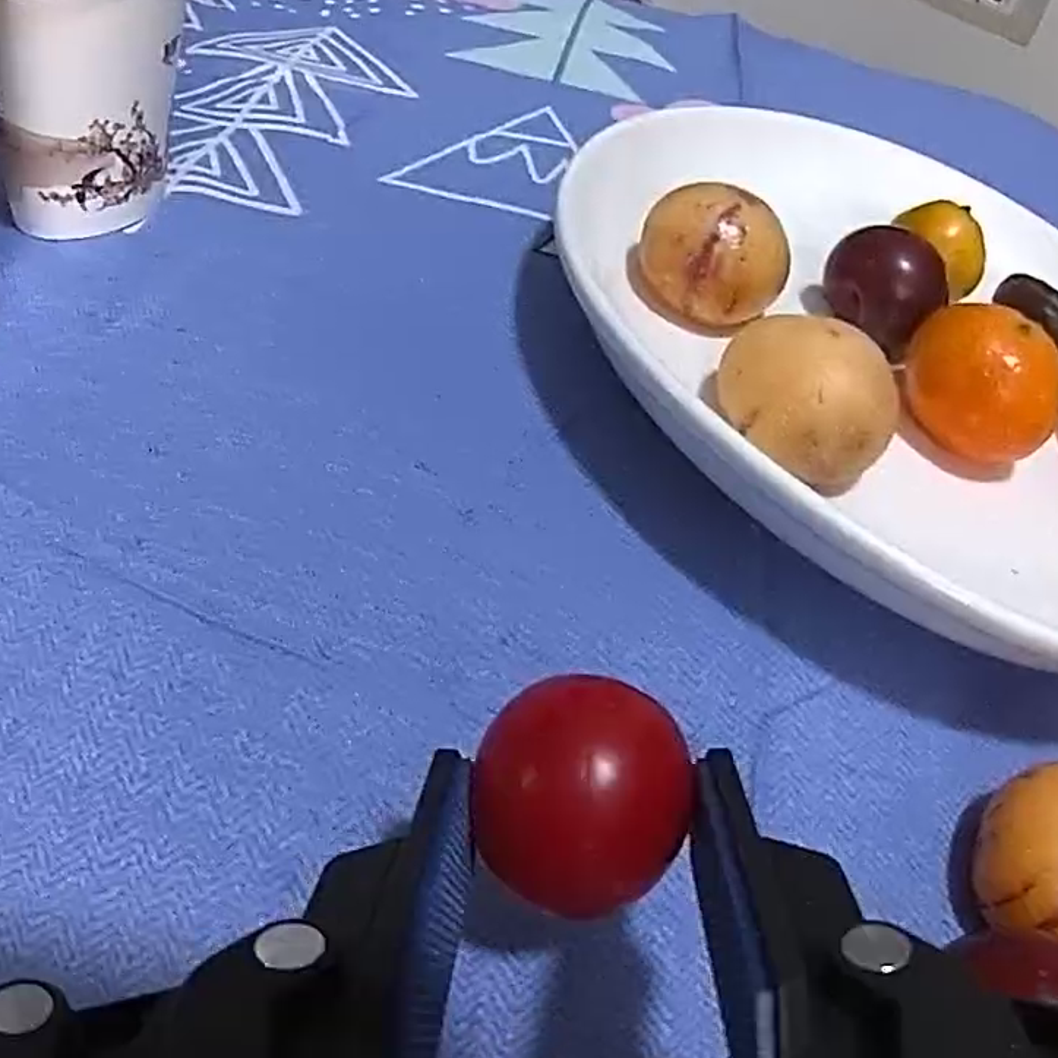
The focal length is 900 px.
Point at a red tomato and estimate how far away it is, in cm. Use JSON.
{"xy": [583, 796], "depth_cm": 11.1}
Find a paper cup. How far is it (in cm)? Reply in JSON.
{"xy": [81, 76], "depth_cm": 19.1}
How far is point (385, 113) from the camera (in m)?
0.31
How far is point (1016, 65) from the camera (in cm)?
117.8
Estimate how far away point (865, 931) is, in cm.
7.9
